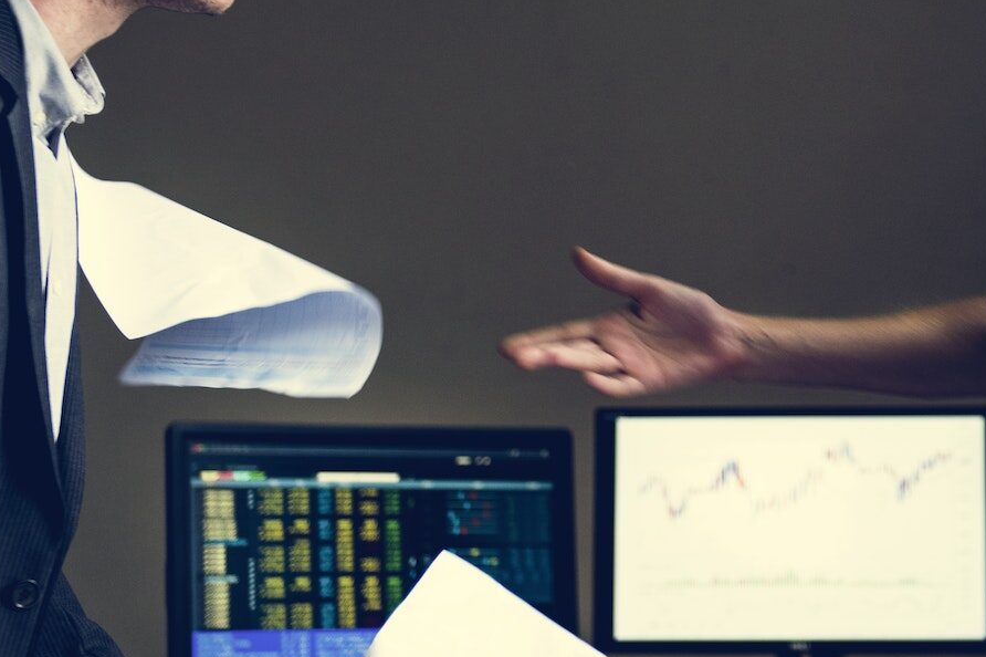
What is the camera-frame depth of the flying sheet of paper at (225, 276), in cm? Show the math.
Edge pixels: (77, 248), (367, 378)
Physical size parallel to the image plane ≈ 22.1 cm
Size in the image = √((367 - 77)² + (378 - 248)²) = 318 px
Focal length ≈ 1720 px
Distance = focal length × physical size / size in the image = 1720 × 22.1 / 318 = 119.5 cm
